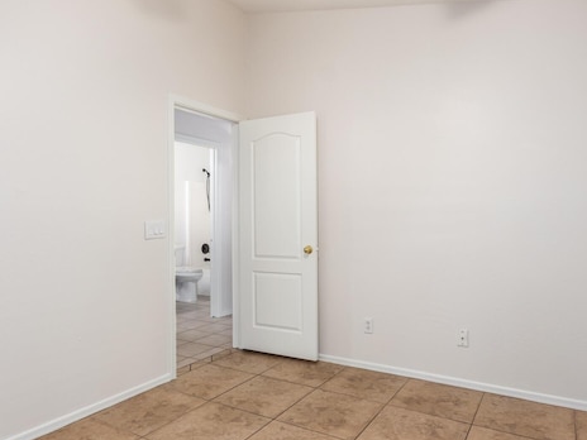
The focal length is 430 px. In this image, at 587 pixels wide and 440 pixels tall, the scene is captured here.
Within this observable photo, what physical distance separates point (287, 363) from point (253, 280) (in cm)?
76

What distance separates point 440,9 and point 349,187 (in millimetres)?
1479

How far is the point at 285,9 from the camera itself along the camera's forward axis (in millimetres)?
3592

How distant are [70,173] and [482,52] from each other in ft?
9.18

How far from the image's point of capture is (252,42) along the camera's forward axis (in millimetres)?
3866

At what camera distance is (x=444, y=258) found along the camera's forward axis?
3.09 metres

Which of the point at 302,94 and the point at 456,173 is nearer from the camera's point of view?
the point at 456,173

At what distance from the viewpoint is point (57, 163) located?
2.50 metres

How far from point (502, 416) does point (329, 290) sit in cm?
152

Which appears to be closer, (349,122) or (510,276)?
(510,276)

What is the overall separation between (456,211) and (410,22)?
1472mm

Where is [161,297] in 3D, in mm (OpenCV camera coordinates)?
(-940, 554, 3133)

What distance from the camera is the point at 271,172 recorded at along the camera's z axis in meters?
3.69

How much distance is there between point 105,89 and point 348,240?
205 centimetres

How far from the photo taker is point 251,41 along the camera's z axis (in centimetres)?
387

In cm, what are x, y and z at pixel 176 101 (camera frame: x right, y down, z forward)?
(-86, -88, 320)

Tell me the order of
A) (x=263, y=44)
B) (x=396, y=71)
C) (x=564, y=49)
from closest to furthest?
(x=564, y=49)
(x=396, y=71)
(x=263, y=44)

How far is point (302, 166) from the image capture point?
11.6 ft

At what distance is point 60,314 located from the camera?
99.6 inches

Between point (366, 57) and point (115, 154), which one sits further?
point (366, 57)

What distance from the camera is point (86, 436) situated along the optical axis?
8.03 ft

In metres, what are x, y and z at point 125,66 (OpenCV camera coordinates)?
(-1.10, -1.01, 2.85)

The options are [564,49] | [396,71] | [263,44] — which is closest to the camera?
[564,49]
